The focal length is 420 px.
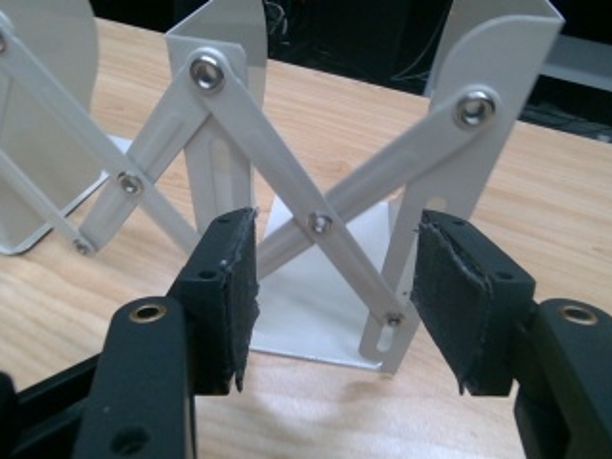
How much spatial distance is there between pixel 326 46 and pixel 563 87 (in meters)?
1.020

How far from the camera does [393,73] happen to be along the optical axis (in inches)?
62.26

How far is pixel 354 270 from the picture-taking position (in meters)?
0.148

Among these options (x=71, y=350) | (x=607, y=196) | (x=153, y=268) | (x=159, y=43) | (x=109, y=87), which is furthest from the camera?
(x=159, y=43)

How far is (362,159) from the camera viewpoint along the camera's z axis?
350mm

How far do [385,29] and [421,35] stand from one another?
0.194 meters

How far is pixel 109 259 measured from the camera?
0.252 metres

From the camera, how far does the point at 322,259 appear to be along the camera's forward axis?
266mm

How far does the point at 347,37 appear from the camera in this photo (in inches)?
66.74

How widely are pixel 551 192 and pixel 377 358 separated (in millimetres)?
233

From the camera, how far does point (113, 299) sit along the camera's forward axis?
23.2 cm

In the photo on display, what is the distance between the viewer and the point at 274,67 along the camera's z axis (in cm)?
46.8

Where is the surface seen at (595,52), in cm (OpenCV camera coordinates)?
(102.2, -62.5, 146.2)

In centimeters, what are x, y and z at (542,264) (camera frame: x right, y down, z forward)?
(15.9, 2.4, 28.0)

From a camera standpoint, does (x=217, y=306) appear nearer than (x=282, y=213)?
Yes

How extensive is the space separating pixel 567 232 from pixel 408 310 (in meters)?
0.204

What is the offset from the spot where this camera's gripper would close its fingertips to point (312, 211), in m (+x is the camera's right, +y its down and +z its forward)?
(-0.006, -0.012, 0.016)

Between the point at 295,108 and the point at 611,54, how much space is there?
157.4cm

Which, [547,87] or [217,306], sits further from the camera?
[547,87]

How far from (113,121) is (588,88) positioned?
1.936 metres

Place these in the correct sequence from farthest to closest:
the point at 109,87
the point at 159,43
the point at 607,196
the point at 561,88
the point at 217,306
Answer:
1. the point at 561,88
2. the point at 159,43
3. the point at 109,87
4. the point at 607,196
5. the point at 217,306

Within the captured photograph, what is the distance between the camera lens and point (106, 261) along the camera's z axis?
0.251 m

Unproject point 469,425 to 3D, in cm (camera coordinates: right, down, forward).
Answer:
(7.8, 9.4, 19.8)

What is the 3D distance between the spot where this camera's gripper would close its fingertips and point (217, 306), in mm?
46

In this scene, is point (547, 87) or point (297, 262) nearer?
point (297, 262)

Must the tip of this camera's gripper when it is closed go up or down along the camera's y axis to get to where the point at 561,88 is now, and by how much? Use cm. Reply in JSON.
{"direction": "up", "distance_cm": 60.2}

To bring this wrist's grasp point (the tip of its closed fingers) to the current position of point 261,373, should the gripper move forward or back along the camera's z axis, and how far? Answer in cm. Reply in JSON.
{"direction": "forward", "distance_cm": 9.6}
